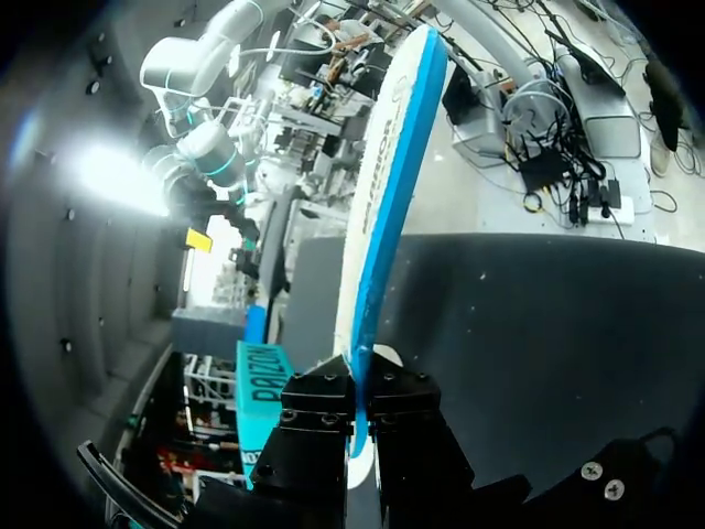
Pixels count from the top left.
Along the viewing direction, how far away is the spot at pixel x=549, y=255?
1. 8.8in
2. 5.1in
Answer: 2. 5.1in
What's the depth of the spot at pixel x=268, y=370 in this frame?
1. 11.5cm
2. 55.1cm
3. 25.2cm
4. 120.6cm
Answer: 2. 55.1cm
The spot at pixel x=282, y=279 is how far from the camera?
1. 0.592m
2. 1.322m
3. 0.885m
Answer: 2. 1.322m
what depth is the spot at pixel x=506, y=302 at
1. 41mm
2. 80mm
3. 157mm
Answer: 3. 157mm
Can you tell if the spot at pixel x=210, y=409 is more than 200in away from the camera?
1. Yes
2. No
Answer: 2. No
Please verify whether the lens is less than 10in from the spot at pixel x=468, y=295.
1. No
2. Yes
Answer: 2. Yes
